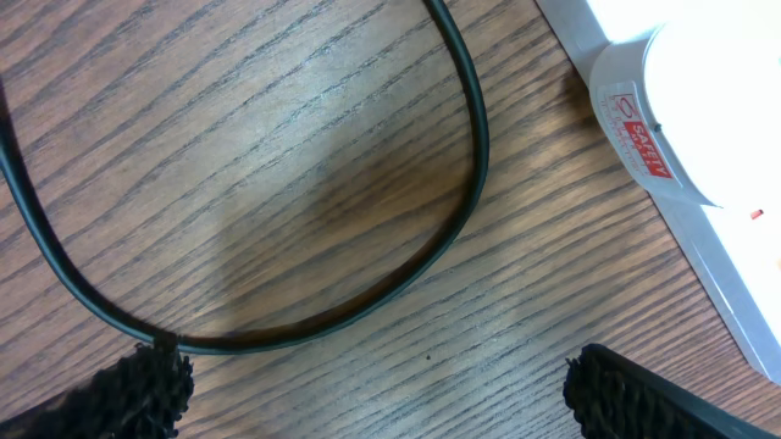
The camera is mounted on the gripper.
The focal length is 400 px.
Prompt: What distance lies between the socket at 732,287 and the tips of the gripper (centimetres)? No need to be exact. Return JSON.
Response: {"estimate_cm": 12}

